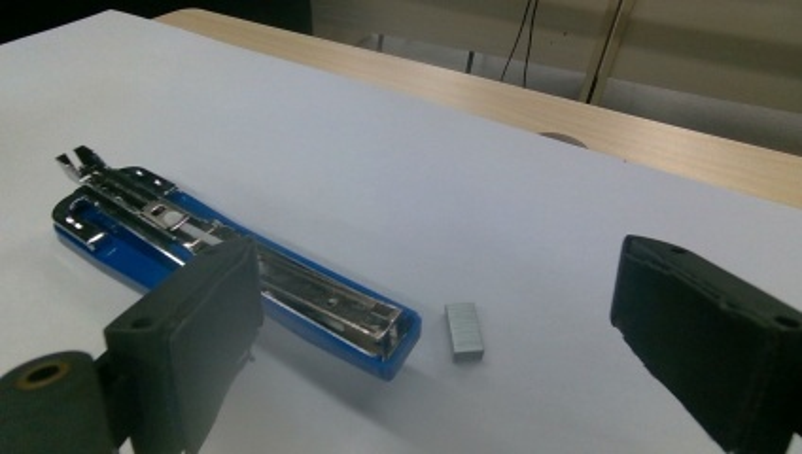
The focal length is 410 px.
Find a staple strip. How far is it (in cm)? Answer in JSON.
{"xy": [462, 331], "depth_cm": 17.5}
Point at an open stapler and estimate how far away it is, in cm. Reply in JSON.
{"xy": [322, 301], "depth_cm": 15.1}
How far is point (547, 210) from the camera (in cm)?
23.4
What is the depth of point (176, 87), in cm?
35.0
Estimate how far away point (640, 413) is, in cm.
15.5
